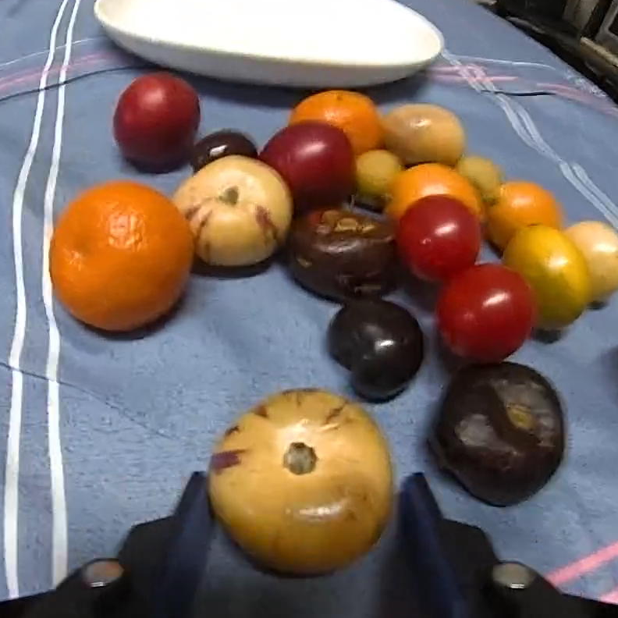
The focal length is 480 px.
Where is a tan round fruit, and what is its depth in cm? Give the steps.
Position in the image: (301, 480)
Endpoints: (230, 538), (379, 429)
Size in pixels = √((379 - 230)² + (538 - 429)²) = 185 px
Actual size ≈ 4.3 cm
Distance from the camera = focal length × actual size / size in pixels = 480 × 4.3 / 185 = 11.2 cm
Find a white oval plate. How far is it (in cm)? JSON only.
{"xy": [266, 23], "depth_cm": 31.2}
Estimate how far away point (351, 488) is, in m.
0.103
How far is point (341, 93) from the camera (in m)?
0.201
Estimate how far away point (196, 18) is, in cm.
30.0
